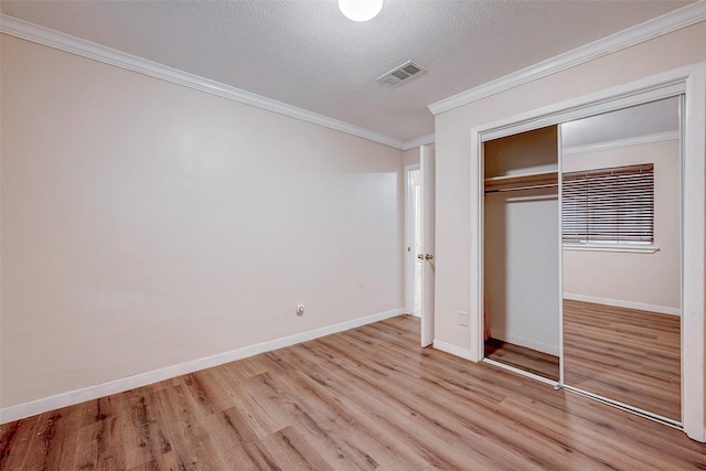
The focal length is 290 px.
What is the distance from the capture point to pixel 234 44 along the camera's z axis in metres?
2.13

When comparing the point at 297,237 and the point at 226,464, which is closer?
the point at 226,464

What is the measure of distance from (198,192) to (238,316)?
125 cm

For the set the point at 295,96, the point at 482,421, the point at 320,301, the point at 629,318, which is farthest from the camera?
the point at 320,301

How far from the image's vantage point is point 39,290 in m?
2.00

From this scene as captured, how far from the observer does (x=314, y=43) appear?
211 cm

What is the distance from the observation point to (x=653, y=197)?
6.82 ft

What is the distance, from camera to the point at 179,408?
2094mm

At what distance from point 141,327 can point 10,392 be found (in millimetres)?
761

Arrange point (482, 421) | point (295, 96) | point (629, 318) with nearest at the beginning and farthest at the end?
point (482, 421)
point (629, 318)
point (295, 96)

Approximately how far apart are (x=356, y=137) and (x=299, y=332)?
2.59m

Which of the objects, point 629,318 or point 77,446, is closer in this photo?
point 77,446

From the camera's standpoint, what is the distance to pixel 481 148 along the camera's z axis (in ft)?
9.25

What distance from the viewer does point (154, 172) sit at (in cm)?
242

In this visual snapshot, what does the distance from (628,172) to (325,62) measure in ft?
8.29

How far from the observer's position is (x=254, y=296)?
2.99 metres

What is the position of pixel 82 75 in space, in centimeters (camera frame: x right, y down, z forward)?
(-201, -119, 214)

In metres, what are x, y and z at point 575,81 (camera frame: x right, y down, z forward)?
(1.72, -1.19, 2.23)

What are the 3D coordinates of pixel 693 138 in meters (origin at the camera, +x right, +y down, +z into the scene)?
(2.07, -0.59, 1.76)

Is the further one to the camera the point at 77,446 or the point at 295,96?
the point at 295,96

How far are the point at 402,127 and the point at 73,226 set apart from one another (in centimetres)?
348

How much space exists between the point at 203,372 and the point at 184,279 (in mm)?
859

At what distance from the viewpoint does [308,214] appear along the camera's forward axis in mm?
3398
